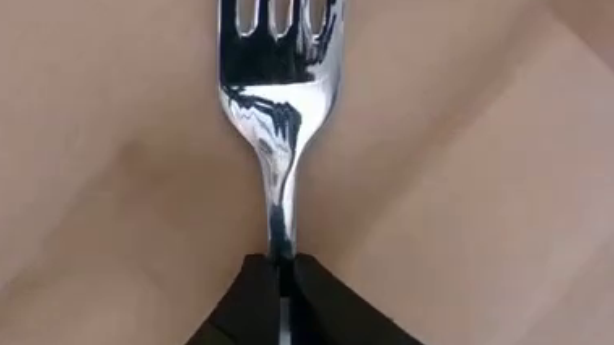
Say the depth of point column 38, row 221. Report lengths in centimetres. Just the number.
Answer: 9.9
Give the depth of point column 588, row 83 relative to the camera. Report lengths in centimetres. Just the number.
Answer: 11.9
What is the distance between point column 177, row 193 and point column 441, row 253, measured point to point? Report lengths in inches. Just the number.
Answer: 2.2
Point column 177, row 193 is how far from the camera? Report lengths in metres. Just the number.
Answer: 0.104
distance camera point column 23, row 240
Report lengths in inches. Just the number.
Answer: 3.9
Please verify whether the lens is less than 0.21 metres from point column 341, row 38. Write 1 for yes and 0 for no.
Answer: 1
